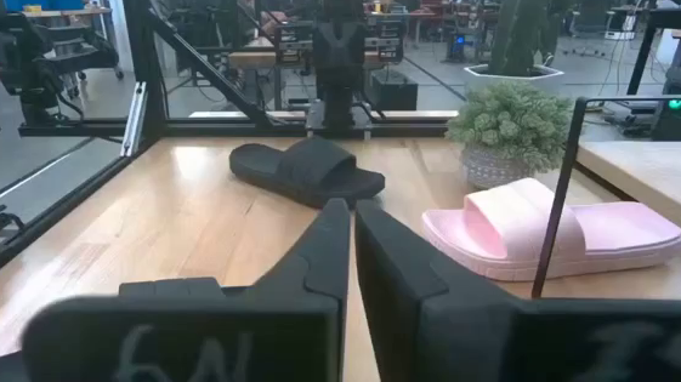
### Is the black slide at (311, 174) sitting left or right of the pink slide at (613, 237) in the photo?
left

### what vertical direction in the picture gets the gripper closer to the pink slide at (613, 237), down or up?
down

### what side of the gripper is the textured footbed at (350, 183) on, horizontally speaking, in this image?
right

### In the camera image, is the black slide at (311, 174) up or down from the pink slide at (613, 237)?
up

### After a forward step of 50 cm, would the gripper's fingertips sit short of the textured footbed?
no

